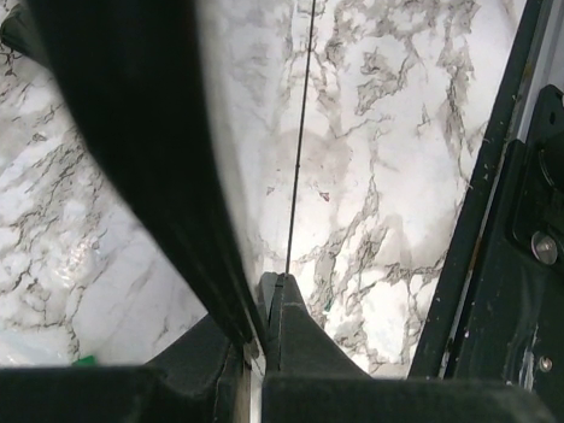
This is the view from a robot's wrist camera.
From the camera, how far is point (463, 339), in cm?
Looks like 34.7cm.
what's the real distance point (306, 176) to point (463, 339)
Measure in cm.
I get 16.8cm.
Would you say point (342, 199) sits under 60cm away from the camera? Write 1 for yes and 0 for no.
1
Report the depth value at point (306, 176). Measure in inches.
Depth: 13.2in.
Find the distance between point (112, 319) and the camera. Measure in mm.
About 253mm from the camera.
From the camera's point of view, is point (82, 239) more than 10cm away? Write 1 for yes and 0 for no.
1
